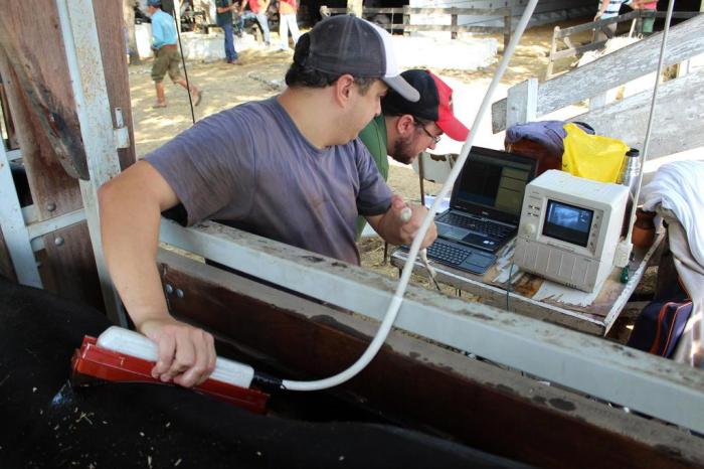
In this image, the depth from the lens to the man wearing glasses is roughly 8.1 ft.
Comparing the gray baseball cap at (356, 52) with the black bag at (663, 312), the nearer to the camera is the gray baseball cap.
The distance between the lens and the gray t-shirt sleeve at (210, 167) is 5.5 ft.
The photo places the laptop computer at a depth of 9.5 ft.
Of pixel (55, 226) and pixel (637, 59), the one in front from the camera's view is pixel (55, 226).
